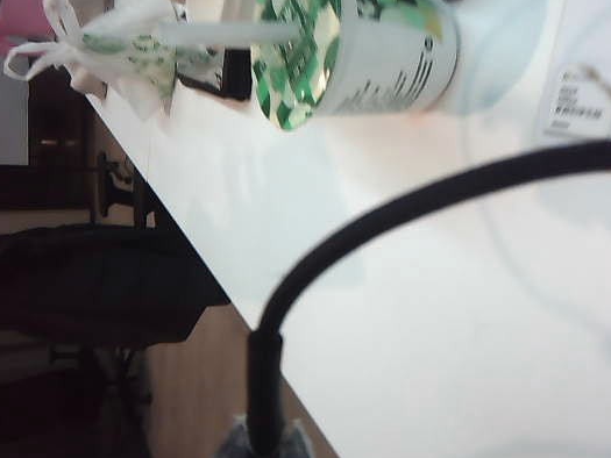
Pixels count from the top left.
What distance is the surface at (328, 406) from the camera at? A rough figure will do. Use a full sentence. The camera depth at the surface at (328, 406) is 17 inches.
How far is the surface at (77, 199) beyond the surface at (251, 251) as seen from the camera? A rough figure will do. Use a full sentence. Compared with the surface at (251, 251), the surface at (77, 199) is farther from the lens by 175 inches.
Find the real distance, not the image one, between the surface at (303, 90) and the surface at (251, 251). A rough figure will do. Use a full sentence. The direct distance between the surface at (303, 90) and the surface at (251, 251) works out to 12 inches.
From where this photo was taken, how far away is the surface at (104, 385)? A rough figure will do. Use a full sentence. The camera is separated from the surface at (104, 385) by 156 inches.
